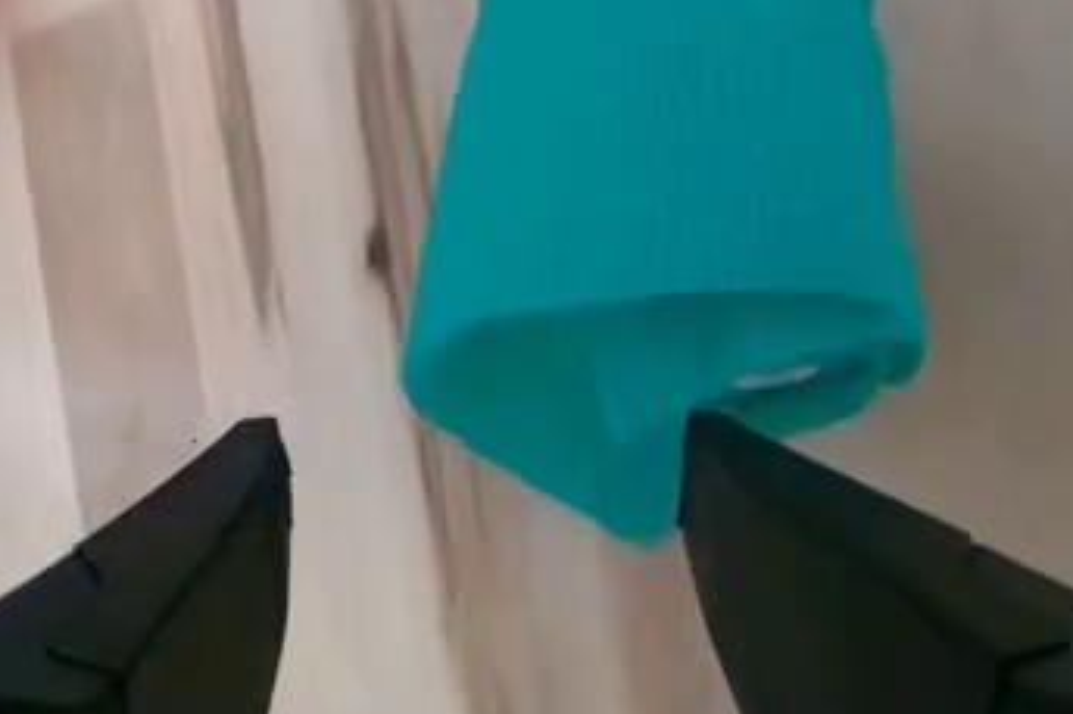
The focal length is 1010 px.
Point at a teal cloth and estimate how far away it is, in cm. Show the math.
Location: (669, 263)
Edge pixels: (447, 143), (890, 143)
Apparent size = 890 − 447 = 443 px
Real size ≈ 4.8 cm
Distance = focal length × real size / apparent size = 1010 × 4.8 / 443 = 10.9 cm
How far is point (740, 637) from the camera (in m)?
0.092
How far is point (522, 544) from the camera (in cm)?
19.2
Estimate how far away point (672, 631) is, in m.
0.178
